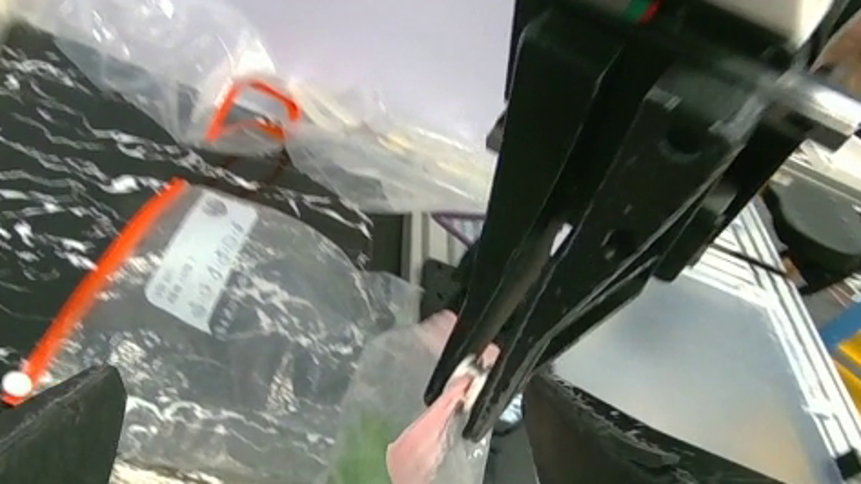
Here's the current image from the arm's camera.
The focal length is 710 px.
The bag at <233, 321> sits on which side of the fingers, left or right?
left

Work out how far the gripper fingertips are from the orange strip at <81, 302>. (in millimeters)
414 mm

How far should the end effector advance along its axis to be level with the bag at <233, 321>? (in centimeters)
26.8 cm

